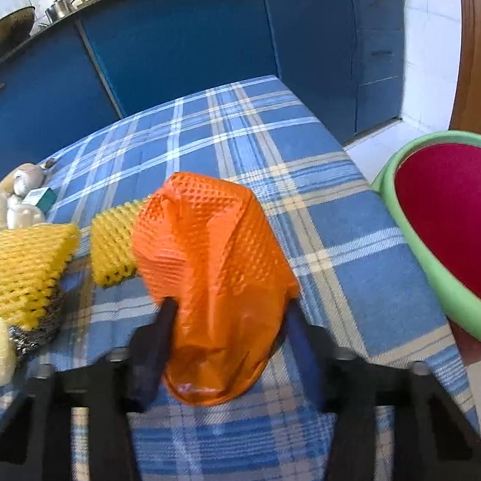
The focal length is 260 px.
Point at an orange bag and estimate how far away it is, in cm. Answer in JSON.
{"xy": [206, 247], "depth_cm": 11.1}
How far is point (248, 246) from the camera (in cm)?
11.0
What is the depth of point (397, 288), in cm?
11.9
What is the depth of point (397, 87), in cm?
93.7
